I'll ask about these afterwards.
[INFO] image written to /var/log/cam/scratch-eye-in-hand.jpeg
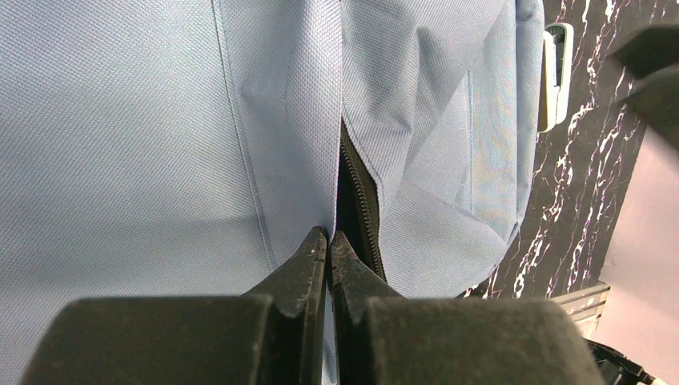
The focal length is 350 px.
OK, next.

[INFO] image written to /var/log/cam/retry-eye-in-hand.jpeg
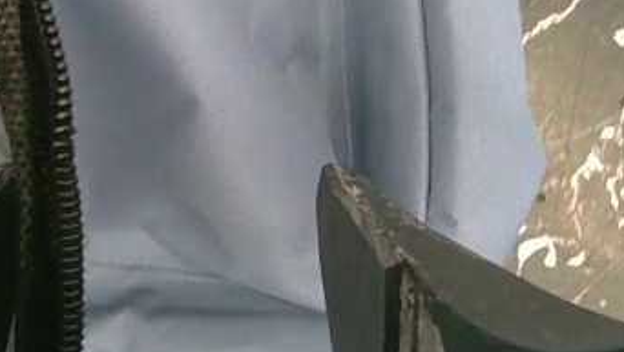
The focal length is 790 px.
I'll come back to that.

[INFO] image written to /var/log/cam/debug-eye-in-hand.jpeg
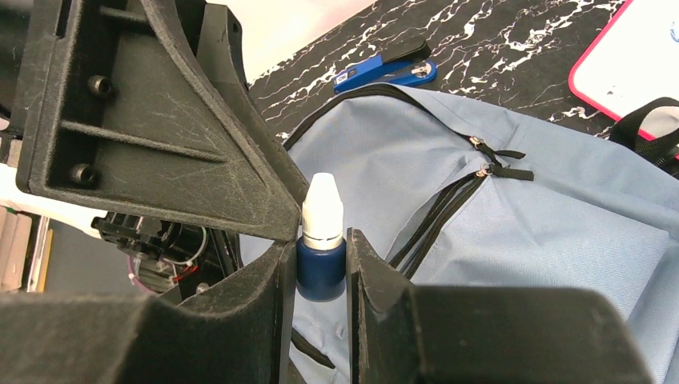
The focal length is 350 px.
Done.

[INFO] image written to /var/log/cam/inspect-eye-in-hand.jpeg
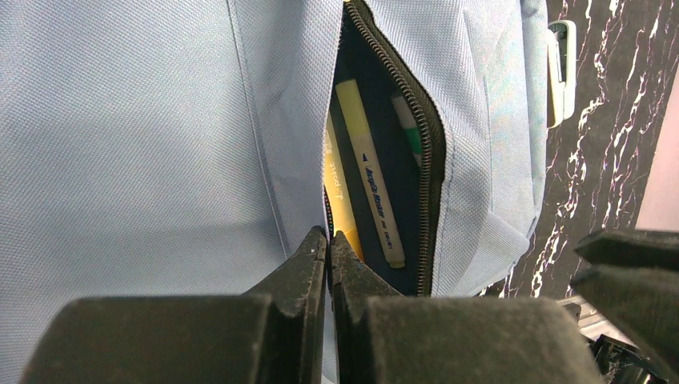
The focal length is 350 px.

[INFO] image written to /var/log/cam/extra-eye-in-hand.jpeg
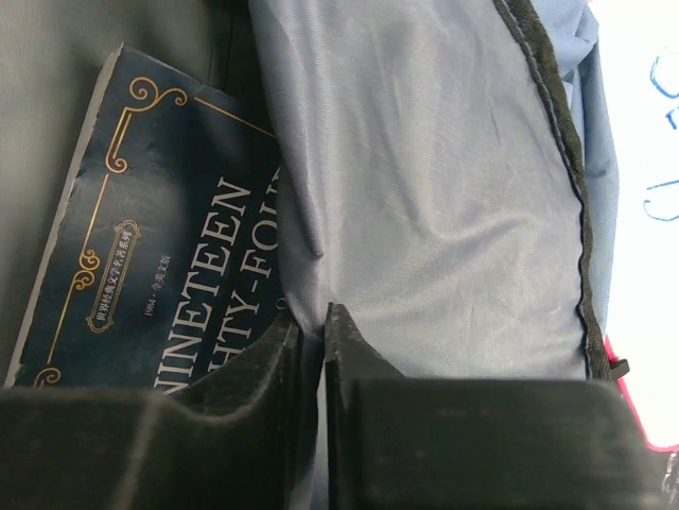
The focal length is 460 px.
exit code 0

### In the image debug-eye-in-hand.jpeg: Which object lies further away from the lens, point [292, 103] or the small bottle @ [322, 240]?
I'd go with point [292, 103].

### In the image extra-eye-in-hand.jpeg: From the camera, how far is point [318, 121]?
It's roughly 173 mm from the lens.

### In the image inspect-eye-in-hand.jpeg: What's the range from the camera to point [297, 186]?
The camera is 159 mm from point [297, 186].

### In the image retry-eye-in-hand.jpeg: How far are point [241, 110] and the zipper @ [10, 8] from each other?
I'd say 111 mm.

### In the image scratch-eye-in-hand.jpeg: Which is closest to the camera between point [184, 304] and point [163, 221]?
Point [184, 304] is nearer.

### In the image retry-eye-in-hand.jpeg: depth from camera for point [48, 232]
Point [48, 232] sits about 116 mm away.

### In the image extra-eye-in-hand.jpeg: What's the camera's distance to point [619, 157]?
Roughly 316 mm.

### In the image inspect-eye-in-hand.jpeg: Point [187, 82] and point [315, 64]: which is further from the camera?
Point [187, 82], it's more distant.

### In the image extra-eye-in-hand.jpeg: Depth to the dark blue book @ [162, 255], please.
The dark blue book @ [162, 255] sits about 160 mm away.

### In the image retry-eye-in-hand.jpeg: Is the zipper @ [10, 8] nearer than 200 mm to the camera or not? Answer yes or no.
Yes

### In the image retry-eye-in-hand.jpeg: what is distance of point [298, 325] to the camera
Roughly 236 mm.

